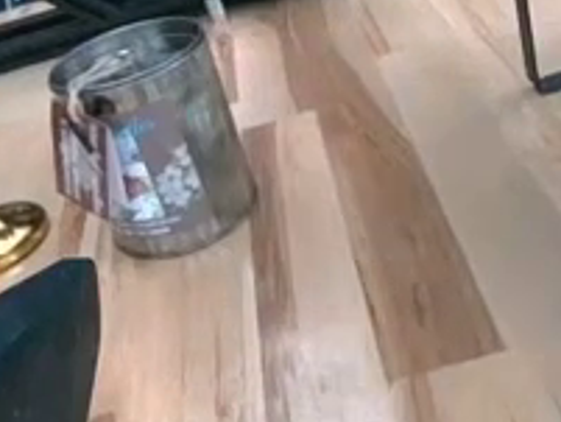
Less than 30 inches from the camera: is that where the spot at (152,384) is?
Yes
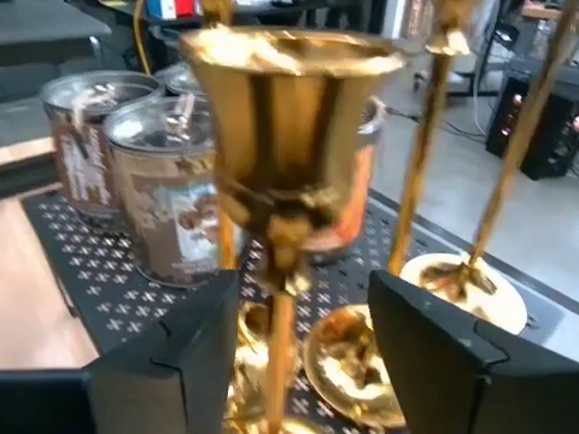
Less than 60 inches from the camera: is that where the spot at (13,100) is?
No
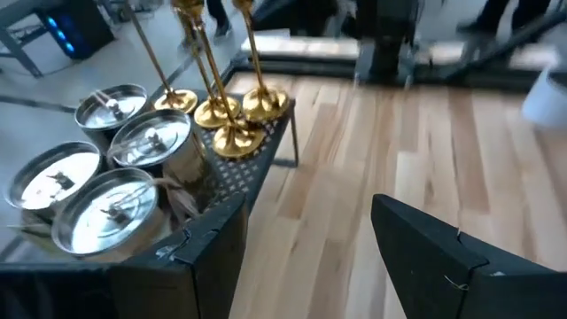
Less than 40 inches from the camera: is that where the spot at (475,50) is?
Yes
